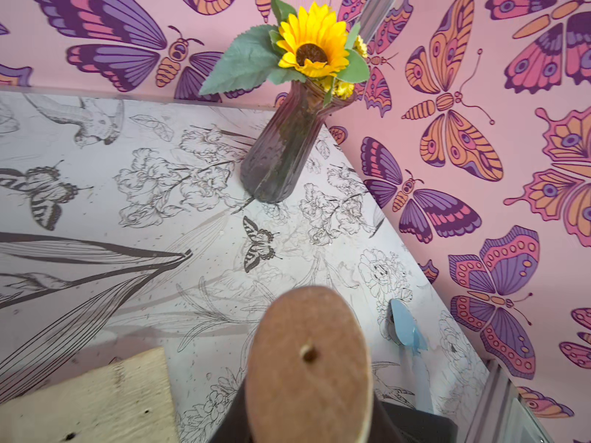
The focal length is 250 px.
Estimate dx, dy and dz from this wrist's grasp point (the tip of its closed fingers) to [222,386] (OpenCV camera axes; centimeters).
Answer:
(-8.6, 12.6, 19.3)

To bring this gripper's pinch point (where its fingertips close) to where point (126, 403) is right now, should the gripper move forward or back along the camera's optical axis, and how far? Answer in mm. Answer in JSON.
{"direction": "forward", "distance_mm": 123}

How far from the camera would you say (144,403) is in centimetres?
22.4

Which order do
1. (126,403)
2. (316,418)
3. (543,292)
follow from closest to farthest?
(316,418), (126,403), (543,292)

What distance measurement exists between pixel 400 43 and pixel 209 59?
1.370 feet

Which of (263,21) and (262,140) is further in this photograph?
(263,21)

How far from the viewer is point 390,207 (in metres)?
0.647

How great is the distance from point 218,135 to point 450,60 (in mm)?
485

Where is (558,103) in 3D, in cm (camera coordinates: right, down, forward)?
(42.9, -18.0, 38.2)

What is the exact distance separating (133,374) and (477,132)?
0.631 m

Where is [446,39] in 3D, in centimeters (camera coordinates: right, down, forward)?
(30.4, -34.4, 48.0)

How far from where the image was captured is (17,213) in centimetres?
28.3

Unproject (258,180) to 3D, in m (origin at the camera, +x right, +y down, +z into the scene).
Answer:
(-0.063, -0.066, 0.429)

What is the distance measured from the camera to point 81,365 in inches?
9.73

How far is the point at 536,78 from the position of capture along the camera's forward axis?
39.5 centimetres

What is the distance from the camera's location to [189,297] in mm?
320

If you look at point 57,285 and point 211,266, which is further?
point 211,266

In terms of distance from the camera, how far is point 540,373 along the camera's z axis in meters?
0.479

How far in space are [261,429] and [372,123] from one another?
0.680m

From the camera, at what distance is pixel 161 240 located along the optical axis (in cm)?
33.9

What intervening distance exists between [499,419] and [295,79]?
65.2cm

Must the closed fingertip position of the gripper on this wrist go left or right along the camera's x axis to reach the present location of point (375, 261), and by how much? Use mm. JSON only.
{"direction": "right", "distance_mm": 165}

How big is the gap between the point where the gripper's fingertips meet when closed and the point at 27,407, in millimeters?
239

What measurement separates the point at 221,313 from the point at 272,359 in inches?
11.09

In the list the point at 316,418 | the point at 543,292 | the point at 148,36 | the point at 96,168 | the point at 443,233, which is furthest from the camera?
the point at 443,233

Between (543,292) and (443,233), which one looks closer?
(543,292)

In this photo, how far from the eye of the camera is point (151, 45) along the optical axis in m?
0.415
